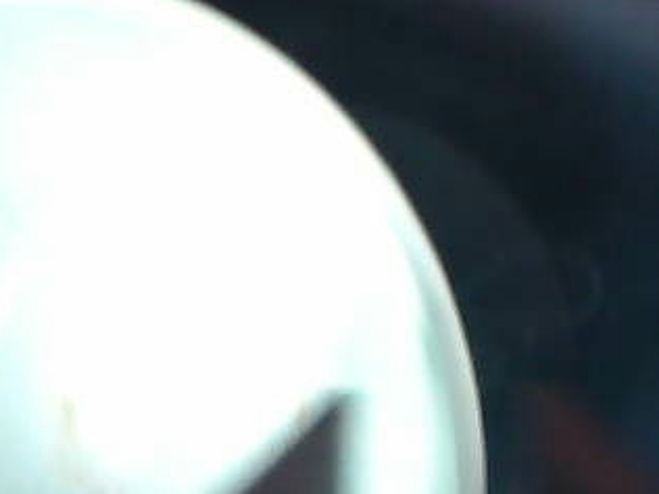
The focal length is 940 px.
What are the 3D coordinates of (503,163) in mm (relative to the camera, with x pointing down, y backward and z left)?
(-14, -154, -29)

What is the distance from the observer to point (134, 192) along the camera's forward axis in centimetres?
15.8

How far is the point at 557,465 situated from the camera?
10.3cm

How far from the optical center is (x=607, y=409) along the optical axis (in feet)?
0.487

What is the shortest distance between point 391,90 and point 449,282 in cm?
3.4

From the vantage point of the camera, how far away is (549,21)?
0.152 meters

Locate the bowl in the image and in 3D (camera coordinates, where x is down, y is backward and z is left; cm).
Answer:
(67, 322), at (1.3, -16.7, 4.4)

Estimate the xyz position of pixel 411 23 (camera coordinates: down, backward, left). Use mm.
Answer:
(-38, -159, -14)

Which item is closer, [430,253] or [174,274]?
[430,253]

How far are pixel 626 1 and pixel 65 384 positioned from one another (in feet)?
0.374

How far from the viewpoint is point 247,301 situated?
15.9 cm

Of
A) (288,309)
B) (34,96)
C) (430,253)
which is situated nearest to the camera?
(430,253)

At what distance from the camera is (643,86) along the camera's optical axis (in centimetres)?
14.7

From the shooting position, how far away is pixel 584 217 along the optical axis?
0.492 feet

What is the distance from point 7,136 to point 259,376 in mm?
54

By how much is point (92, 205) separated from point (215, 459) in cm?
4.7

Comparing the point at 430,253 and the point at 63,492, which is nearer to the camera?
the point at 430,253

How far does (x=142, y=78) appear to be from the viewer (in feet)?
0.420
